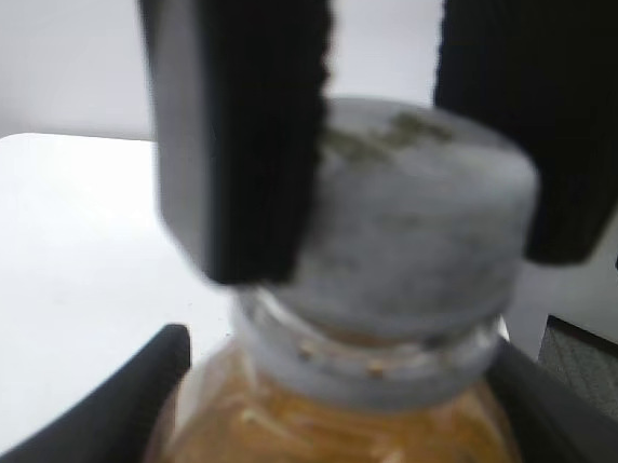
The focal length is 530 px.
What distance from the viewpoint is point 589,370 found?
94.6 centimetres

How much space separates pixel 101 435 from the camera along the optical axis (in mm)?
79

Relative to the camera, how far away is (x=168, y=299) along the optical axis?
14.22 inches

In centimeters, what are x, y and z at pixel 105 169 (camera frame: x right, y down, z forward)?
(-21.1, -6.4, 55.4)

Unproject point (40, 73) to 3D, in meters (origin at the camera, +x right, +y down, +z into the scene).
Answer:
(-0.317, -0.187, 0.629)

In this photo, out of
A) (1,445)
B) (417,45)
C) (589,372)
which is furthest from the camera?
(589,372)

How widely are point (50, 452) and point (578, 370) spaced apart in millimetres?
1028

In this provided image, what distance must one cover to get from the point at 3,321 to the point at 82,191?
0.196 metres

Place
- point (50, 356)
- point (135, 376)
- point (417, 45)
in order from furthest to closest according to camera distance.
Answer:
point (417, 45) > point (50, 356) > point (135, 376)

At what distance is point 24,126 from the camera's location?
66.8cm

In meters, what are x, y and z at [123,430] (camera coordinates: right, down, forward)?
(-0.028, 0.030, 0.084)

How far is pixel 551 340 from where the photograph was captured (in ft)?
3.303

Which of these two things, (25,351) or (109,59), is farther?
(109,59)

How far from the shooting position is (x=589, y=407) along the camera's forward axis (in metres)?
0.085

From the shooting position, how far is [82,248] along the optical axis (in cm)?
41.7

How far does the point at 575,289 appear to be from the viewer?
983mm

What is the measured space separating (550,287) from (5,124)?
69.8 centimetres

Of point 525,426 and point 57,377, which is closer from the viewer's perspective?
point 525,426

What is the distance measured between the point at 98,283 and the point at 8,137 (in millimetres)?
366

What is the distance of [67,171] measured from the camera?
0.550 meters

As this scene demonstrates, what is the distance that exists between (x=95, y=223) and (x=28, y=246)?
2.10 inches

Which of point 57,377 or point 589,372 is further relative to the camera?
point 589,372

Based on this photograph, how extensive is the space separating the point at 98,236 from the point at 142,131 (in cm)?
25.1
